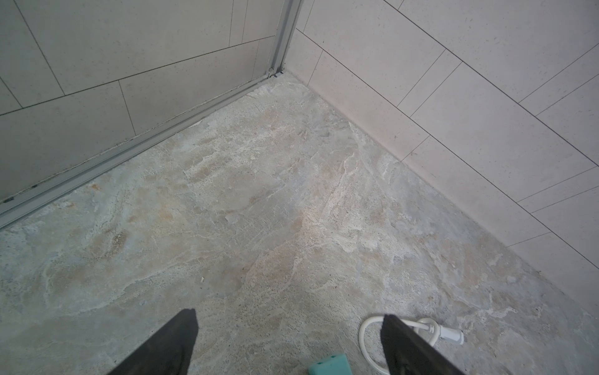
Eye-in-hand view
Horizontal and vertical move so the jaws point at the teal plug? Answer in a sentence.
Correction is 4.6 centimetres to the right and 15.3 centimetres down.
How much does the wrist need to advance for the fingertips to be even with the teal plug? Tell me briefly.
Looks like 6.2 centimetres.
